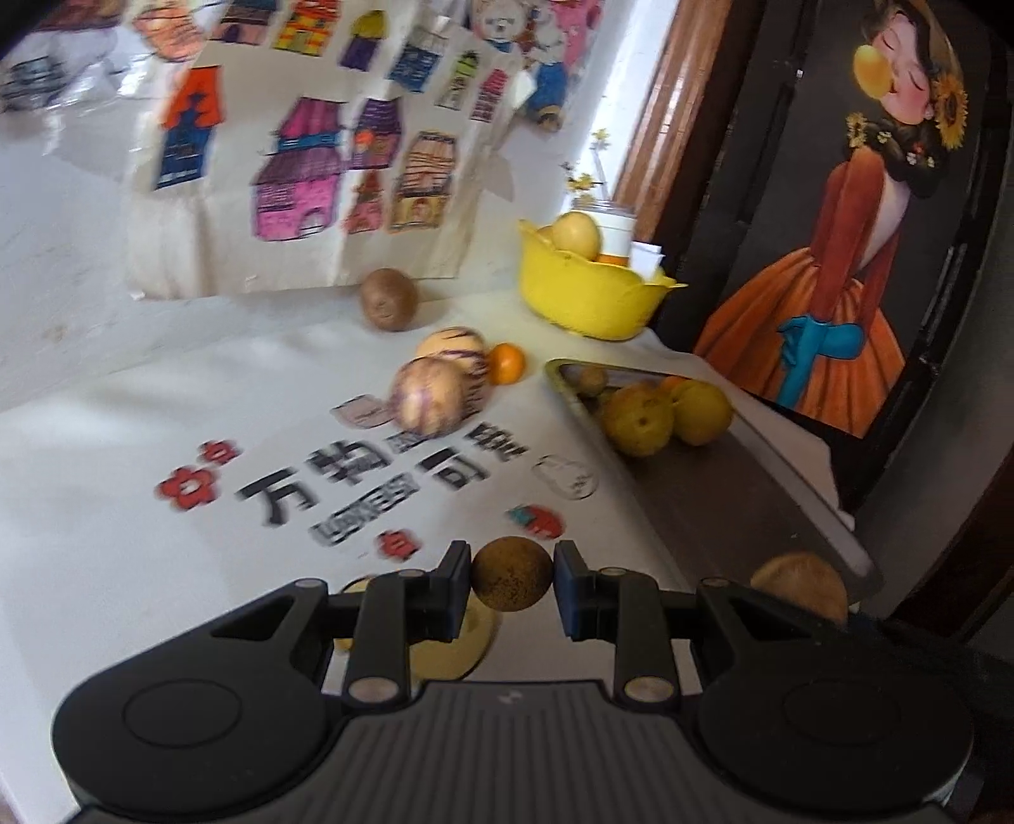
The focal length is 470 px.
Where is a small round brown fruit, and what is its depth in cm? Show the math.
Position in the image: (511, 573)
Edges: (512, 536), (512, 612)
Apparent span = 612 - 536 = 76 px
True span ≈ 2.3 cm
Distance = focal length × true span / apparent span = 470 × 2.3 / 76 = 14.2 cm
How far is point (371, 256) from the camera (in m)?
0.381
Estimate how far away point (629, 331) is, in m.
0.539
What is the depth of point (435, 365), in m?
0.267
